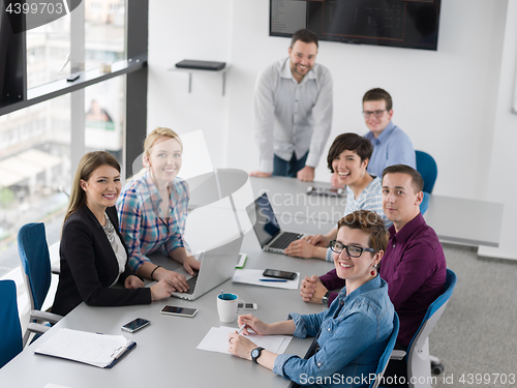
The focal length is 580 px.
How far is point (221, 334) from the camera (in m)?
2.00
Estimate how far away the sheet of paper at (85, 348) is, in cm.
187.4
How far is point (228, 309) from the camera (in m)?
2.11
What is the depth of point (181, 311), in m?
2.17
